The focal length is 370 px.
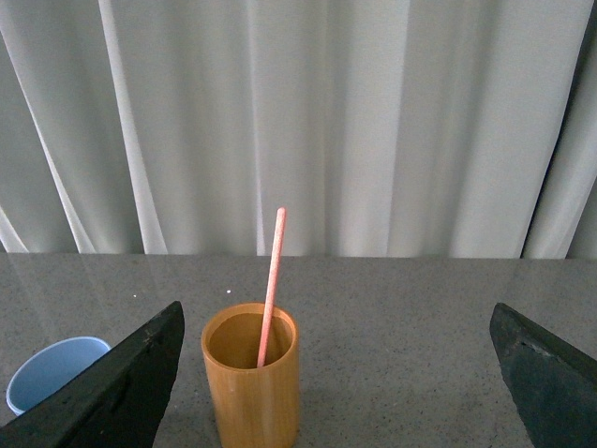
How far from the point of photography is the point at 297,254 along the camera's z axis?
2.180 feet

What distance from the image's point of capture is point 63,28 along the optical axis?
19.69 inches

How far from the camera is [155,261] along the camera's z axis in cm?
64.5

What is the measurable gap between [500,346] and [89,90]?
62.8cm

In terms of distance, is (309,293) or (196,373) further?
(309,293)

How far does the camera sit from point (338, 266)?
0.63 metres

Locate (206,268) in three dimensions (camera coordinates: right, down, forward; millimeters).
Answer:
(-154, 75, 627)

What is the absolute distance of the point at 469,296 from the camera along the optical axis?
0.55m

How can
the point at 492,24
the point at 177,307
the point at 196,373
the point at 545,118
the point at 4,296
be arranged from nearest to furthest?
1. the point at 177,307
2. the point at 196,373
3. the point at 492,24
4. the point at 545,118
5. the point at 4,296

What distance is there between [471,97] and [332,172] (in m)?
0.23

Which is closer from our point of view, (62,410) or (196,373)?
(62,410)

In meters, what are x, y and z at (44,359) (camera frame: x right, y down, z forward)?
(-0.230, 0.123, 0.333)

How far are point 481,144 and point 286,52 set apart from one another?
1.028 feet

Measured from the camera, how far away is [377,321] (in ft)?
1.67

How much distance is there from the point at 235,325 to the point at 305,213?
0.31 metres

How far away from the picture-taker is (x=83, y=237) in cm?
65.5

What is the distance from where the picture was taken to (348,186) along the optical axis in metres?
0.60

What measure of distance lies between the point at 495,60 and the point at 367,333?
0.40 meters

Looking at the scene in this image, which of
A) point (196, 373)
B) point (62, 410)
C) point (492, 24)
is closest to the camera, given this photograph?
point (62, 410)

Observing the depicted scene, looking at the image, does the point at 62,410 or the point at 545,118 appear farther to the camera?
the point at 545,118

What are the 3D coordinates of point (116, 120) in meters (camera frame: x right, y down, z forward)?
(-0.284, -0.162, 0.582)

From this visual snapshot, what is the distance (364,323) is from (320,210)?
214mm

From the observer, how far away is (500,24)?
477 mm
